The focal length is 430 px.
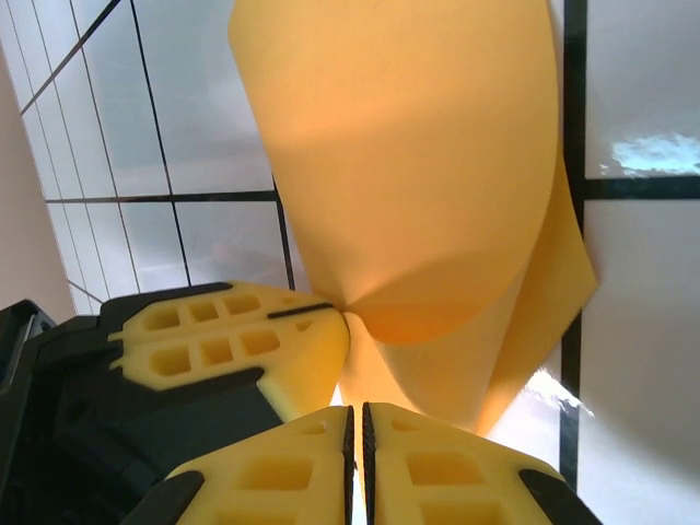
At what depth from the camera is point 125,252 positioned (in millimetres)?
317

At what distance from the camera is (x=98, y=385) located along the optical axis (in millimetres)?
108

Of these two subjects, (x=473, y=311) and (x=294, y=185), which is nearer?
(x=473, y=311)

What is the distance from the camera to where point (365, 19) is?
10.6 cm

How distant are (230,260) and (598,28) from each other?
16.0 centimetres

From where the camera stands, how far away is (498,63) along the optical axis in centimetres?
8.5

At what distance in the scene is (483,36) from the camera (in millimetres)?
86

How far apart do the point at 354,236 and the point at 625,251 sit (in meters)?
0.070

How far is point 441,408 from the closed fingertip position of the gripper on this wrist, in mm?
33

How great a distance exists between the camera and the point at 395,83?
0.104 metres

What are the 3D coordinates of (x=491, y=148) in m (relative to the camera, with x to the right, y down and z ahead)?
(0.030, -0.025, 0.090)

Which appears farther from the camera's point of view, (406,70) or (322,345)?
(322,345)

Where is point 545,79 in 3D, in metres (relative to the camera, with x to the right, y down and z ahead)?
(0.036, -0.035, 0.080)

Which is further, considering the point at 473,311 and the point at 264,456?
the point at 473,311

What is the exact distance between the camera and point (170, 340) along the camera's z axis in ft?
0.396

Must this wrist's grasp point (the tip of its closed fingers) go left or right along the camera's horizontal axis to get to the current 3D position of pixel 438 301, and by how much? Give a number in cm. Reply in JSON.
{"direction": "right", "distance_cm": 2.1}

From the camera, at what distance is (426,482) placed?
0.071m

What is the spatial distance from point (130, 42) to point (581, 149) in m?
0.225

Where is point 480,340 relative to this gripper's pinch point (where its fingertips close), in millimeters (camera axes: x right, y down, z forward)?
(29, -17, 10)

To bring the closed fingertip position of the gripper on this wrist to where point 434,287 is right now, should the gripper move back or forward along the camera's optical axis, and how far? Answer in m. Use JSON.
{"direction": "forward", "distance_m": 0.018}

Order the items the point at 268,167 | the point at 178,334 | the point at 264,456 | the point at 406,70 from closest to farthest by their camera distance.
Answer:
1. the point at 264,456
2. the point at 406,70
3. the point at 178,334
4. the point at 268,167

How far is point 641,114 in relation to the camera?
7.1cm

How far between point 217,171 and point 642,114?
154mm

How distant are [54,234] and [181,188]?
44.2 cm

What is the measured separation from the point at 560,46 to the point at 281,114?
0.087 m

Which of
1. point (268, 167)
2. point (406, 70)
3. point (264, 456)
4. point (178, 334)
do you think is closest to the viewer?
point (264, 456)

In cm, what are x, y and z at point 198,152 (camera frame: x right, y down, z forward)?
(-6.7, -5.1, 19.1)
